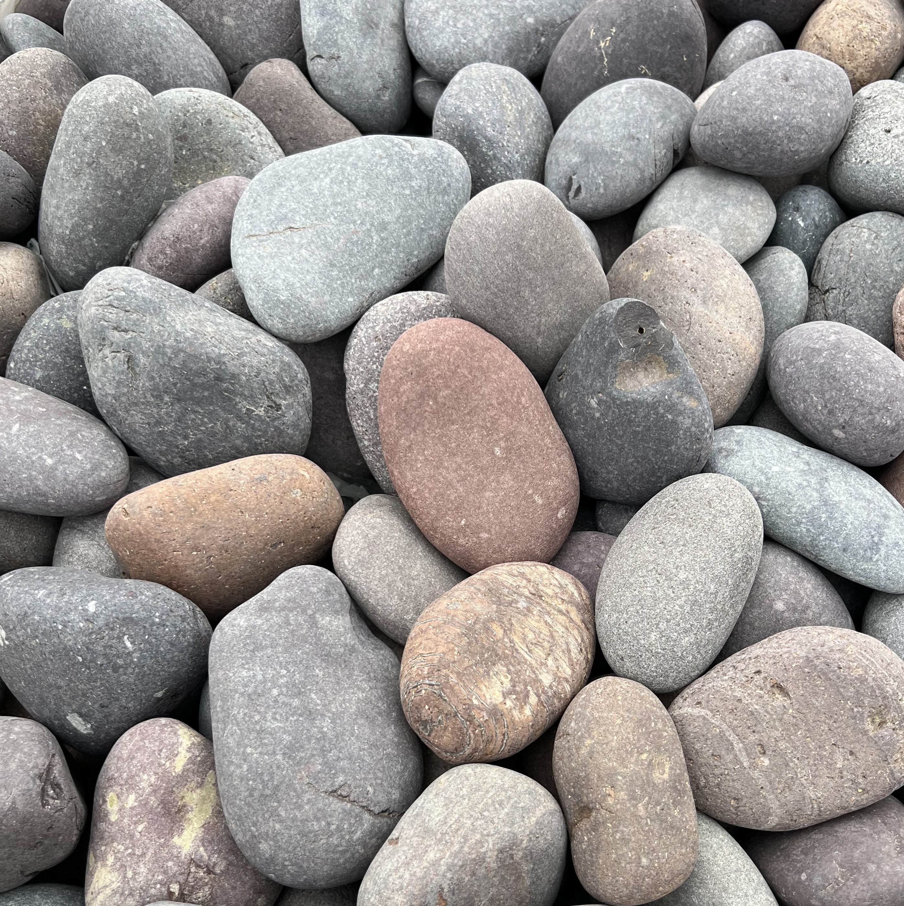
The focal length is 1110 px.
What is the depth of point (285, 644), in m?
0.315
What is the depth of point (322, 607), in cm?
32.6
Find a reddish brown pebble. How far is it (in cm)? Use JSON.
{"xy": [475, 447], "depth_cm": 34.4}
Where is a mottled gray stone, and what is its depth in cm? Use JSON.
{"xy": [308, 732], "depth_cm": 30.4}
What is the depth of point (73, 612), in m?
0.310
